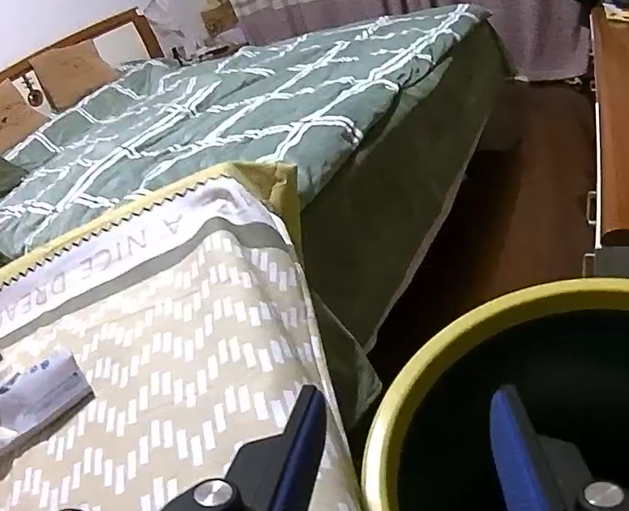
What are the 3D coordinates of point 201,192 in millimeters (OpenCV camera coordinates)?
(-93, -51, 395)

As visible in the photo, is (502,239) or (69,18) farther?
(69,18)

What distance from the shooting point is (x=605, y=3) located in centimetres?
151.7

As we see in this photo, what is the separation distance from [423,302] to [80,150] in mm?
1327

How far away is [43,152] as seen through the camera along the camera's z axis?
194.9 cm

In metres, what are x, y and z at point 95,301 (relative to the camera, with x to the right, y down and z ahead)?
(-0.166, 0.032, 0.346)

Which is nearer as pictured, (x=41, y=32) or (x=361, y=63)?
(x=361, y=63)

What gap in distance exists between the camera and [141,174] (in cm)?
114.0

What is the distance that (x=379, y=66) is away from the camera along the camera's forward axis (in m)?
1.287

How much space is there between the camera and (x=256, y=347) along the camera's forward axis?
0.249 metres

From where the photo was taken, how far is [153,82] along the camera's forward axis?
241.8 centimetres

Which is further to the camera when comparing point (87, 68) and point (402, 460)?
point (87, 68)

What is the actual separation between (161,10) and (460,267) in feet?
8.934

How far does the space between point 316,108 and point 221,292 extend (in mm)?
896

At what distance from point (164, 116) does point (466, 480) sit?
1.612 m

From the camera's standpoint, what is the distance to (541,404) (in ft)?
0.960

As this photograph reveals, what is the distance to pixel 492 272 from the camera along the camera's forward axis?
4.681 ft
